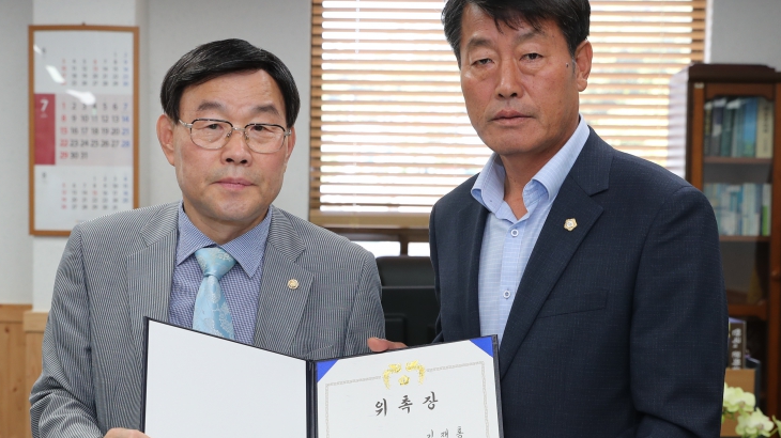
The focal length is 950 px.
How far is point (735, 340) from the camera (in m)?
3.748
